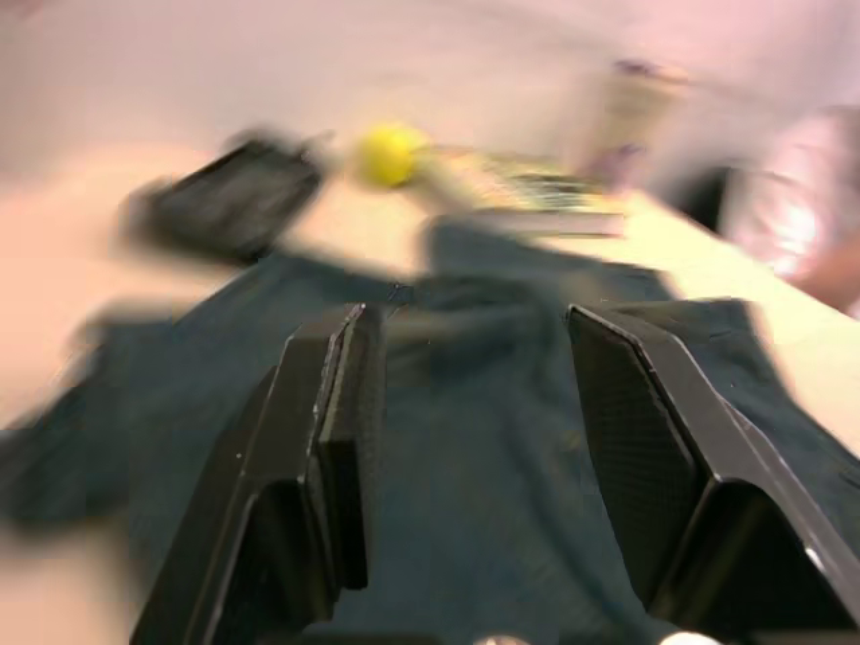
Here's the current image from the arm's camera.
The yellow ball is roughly 68 millimetres across.
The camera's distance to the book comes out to 585 millimetres.
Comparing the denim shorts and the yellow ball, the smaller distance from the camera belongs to the denim shorts.
